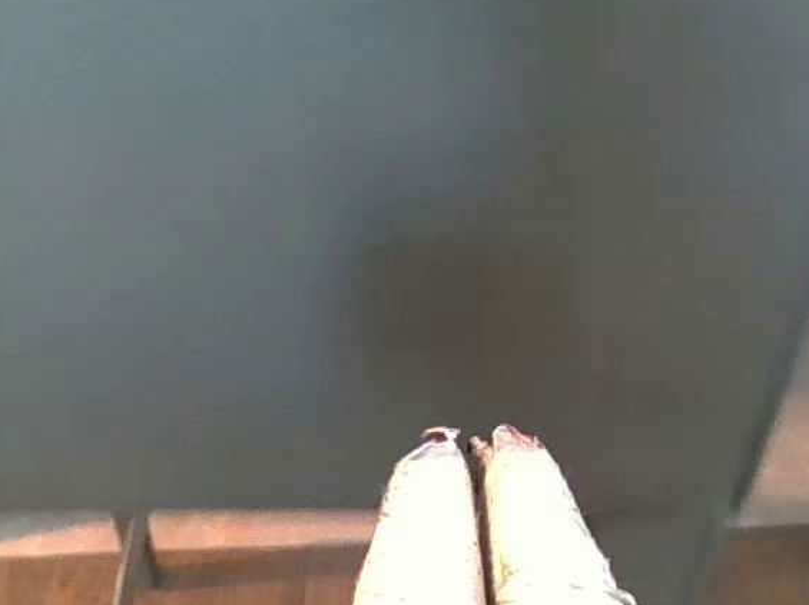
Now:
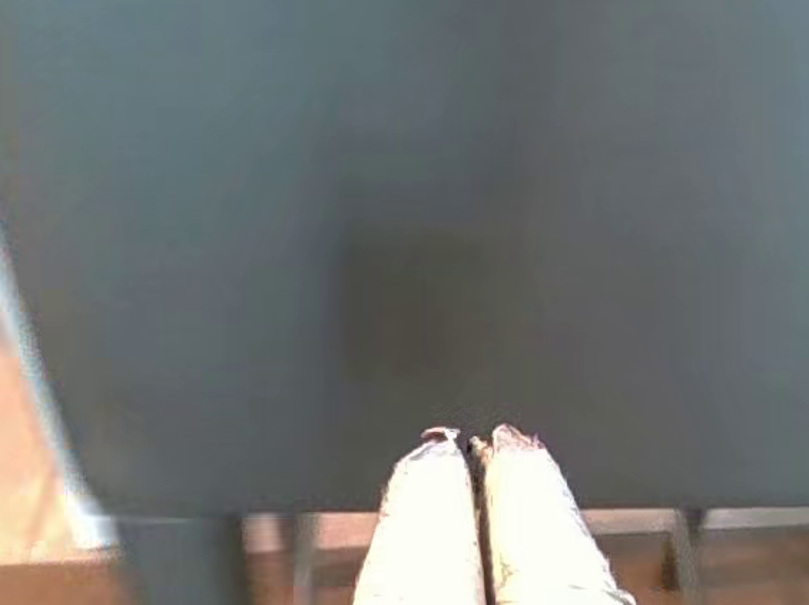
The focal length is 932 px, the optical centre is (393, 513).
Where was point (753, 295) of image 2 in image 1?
[130, 304]
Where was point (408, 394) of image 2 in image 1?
out of view
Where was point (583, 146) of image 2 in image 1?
out of view
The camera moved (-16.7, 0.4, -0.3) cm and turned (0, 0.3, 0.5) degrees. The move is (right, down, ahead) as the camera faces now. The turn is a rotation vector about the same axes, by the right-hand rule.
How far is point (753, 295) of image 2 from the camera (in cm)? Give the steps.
In image 1: (130, 304)
Lens distortion: small
With the camera's turn undone = (130, 304) rotated by (0, -0.3, -0.5) degrees = (123, 306)
Shift in x = 123 − 753 = -630 px
Pixels from centre = 123 − 393 = -270 px
Depth = (focal length × move right − pixels from centre × move ahead) / shift = (932 × (-16.7) − (-270) × (-0.3)) / (-630) = (-15564.4 − 81) / (-630) = -15645.4 / (-630) = 24.8 cm
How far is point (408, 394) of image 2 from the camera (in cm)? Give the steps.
In image 1: out of view, so can't triangulate
Depth by eye ≈ 27.3 cm
